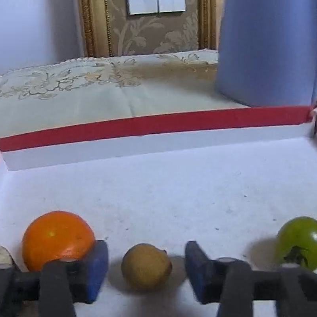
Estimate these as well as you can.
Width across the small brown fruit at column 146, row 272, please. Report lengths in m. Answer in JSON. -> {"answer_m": 0.026}
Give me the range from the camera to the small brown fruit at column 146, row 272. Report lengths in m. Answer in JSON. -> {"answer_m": 0.145}
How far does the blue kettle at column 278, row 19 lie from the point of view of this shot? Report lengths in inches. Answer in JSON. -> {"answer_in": 10.7}
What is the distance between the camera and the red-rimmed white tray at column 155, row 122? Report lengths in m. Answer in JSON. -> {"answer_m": 0.248}
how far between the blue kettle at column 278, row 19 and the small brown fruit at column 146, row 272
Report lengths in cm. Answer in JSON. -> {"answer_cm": 29.4}
